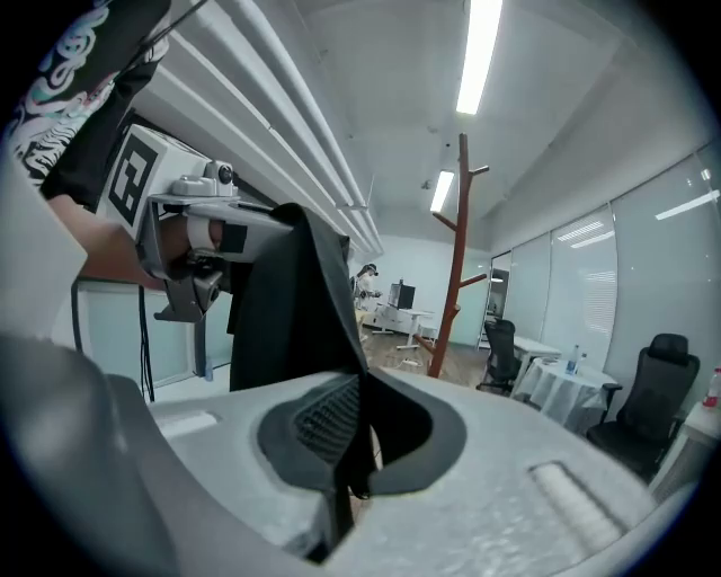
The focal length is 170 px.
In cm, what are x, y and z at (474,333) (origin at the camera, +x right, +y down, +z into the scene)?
(299.4, 125.3, 399.3)

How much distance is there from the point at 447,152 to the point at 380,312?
3.70m

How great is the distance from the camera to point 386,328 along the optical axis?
4.36 m

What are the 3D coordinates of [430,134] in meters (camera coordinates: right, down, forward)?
(0.995, -2.201, 1.903)

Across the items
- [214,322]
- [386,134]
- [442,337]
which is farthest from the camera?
[386,134]

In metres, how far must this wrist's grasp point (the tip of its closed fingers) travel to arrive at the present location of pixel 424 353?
3.65

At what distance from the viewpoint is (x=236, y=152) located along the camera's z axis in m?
0.86

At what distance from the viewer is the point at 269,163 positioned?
1.17 meters

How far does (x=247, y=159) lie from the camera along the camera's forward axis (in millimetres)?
974

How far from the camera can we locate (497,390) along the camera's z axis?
1856 mm

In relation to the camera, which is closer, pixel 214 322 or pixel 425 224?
pixel 214 322

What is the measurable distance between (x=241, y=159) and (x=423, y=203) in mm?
4013

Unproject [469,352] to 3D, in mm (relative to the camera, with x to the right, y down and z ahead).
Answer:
(2684, 1665, 3735)

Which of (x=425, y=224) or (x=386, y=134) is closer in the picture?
(x=386, y=134)

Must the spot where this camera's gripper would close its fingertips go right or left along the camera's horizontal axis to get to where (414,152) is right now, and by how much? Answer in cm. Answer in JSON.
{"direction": "right", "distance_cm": 86.2}

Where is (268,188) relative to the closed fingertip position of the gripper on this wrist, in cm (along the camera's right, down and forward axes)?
(-89.4, -98.9, 128.9)

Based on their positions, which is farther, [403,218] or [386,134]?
[403,218]

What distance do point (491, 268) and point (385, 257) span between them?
113.41 inches

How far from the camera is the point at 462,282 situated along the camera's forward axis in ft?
1.61

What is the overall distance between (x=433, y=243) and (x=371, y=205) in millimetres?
1899

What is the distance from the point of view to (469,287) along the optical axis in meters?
4.05

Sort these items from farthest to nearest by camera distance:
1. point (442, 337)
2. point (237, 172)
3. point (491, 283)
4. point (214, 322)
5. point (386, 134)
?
point (491, 283)
point (386, 134)
point (214, 322)
point (237, 172)
point (442, 337)

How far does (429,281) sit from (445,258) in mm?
737

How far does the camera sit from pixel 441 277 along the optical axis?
4.22 m

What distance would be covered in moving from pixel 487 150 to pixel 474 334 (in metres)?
4.14

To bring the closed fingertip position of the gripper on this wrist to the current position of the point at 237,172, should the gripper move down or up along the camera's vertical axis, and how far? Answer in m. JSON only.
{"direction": "up", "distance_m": 1.017}

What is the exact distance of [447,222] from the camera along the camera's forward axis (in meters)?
0.52
